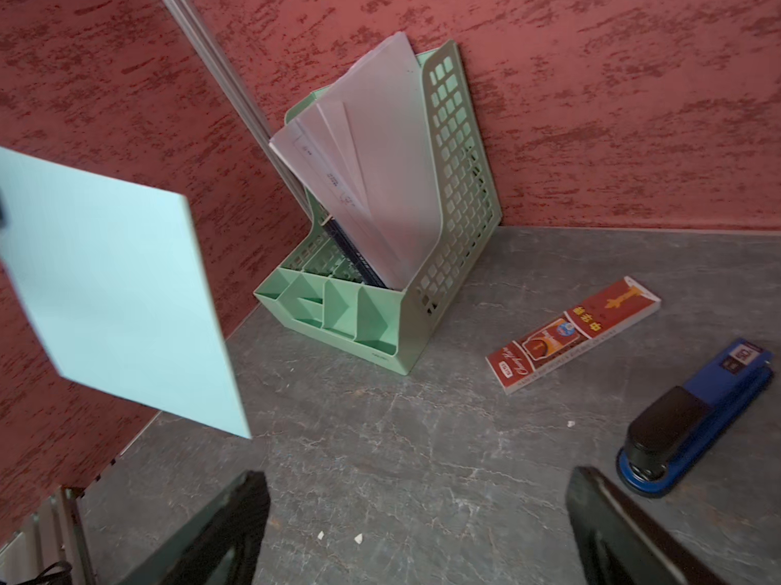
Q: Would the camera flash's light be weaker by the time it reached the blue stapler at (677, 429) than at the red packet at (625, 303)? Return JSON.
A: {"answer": "no"}
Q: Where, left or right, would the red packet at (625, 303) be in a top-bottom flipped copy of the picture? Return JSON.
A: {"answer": "right"}
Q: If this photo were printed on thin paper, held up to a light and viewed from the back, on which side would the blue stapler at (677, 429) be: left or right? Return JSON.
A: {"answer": "left"}
